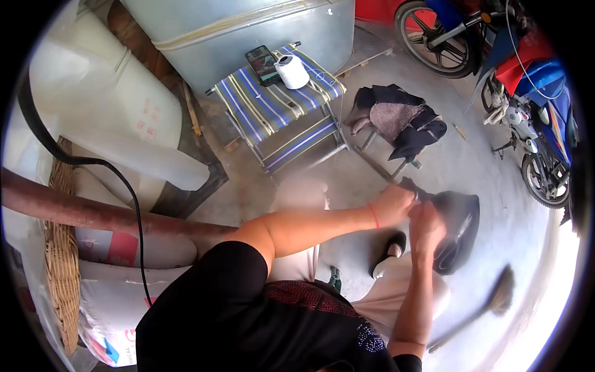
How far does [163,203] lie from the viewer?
2.818ft

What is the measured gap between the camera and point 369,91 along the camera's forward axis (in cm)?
55.7

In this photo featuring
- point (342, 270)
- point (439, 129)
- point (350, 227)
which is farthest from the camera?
point (342, 270)

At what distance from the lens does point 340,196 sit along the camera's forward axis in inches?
31.28

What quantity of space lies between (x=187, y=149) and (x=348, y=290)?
104.3 centimetres

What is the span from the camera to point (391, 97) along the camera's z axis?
512 millimetres

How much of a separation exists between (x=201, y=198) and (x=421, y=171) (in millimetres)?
1070

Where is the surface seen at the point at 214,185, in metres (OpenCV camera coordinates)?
(-0.393, -0.020, 0.885)

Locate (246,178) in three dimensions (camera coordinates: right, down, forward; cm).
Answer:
(-21.6, -5.4, 86.1)

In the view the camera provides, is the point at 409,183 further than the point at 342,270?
No

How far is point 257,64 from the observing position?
519 millimetres

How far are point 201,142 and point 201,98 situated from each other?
11.72 inches

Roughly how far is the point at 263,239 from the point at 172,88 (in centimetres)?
137.2

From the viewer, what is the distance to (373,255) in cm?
70.9

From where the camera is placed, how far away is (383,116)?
1.785 feet

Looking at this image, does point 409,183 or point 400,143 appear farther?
point 400,143

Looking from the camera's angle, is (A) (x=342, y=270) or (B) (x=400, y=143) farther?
(A) (x=342, y=270)

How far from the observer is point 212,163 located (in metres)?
0.917

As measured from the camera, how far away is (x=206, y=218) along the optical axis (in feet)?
2.736

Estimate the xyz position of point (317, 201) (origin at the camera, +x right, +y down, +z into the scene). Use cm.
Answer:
(4.6, 2.3, 35.9)

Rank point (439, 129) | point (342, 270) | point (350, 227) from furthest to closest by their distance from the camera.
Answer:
point (342, 270), point (439, 129), point (350, 227)

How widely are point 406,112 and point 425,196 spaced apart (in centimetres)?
36.6

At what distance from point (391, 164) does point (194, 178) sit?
83.6cm
